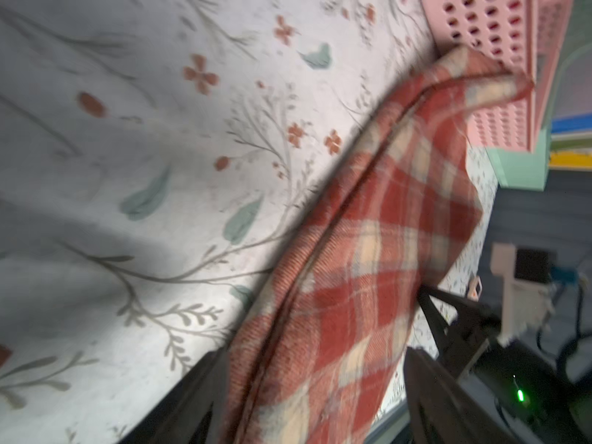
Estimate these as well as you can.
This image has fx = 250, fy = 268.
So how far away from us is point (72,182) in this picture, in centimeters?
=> about 9.1 cm
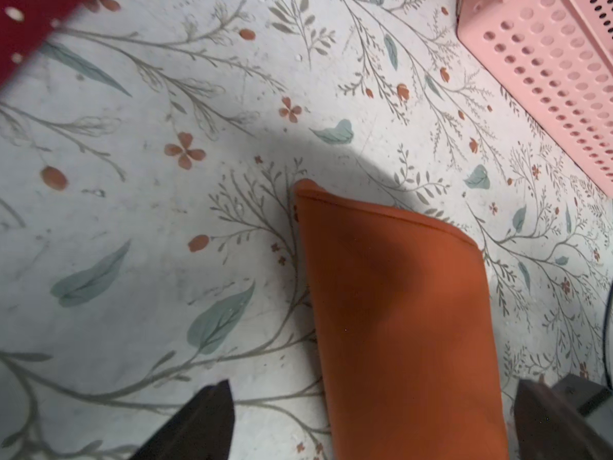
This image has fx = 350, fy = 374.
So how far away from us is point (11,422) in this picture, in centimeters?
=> about 12.3 cm
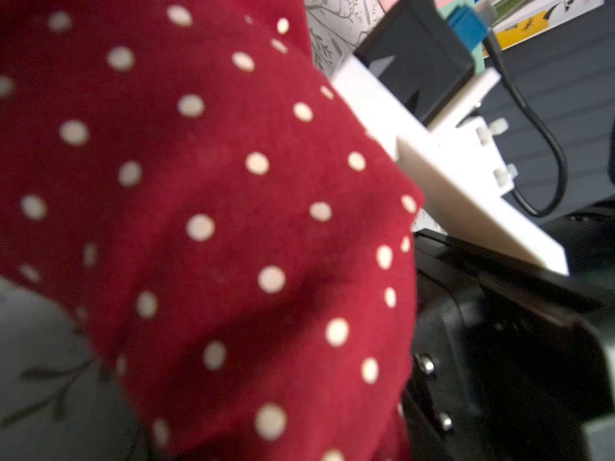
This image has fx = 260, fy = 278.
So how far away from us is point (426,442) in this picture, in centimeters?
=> about 6.6 cm
